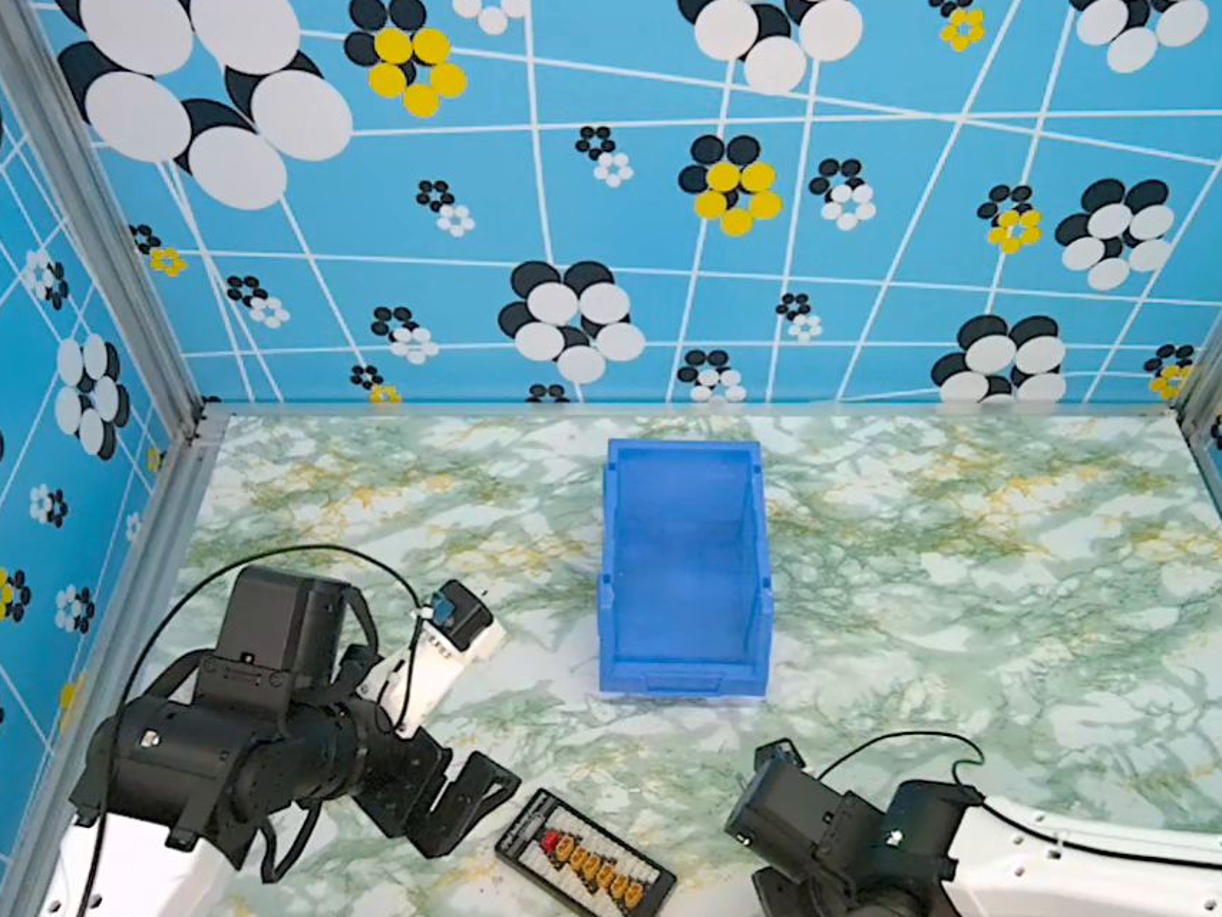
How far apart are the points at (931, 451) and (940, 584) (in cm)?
18.5
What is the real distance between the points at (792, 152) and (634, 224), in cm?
17.5
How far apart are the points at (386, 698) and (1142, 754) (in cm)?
69.9
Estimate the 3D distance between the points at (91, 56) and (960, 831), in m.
0.945
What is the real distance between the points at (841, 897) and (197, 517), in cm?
79.3
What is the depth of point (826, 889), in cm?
69.7
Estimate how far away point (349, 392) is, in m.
1.255
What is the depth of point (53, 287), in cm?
101.4
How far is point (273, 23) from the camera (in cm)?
92.0
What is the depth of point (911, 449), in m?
1.190
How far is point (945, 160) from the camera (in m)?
1.027
